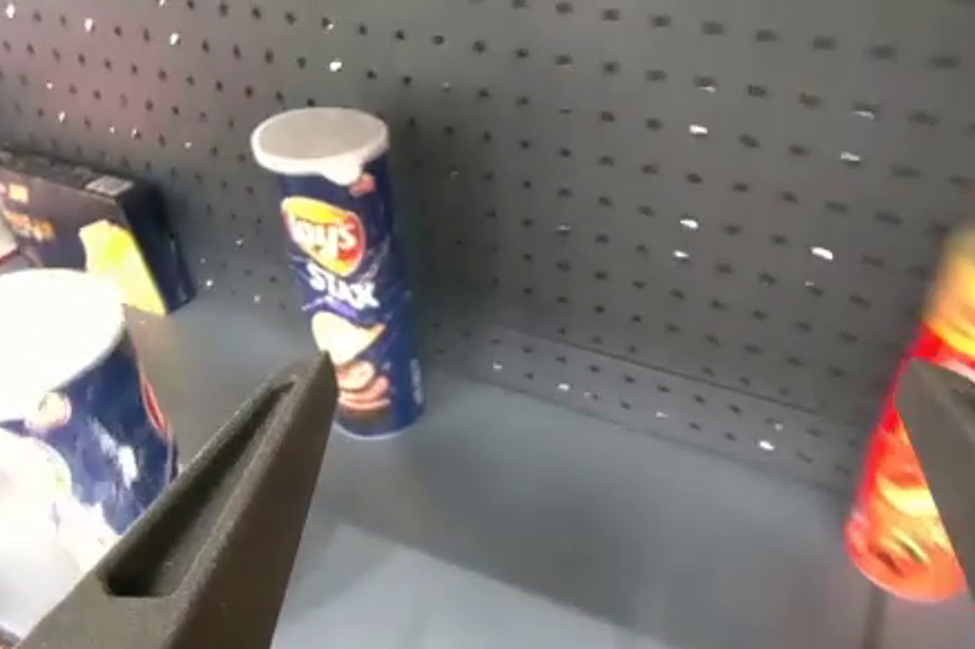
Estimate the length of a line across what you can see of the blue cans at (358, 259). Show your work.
Real span: about 21.2 cm
Edges: (310, 108), (411, 422)
Apparent span = sqrt((411 - 310)^2 + (422 - 108)^2) = 330 px
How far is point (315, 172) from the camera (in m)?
0.381
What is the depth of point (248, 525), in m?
0.088
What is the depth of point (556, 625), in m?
0.416
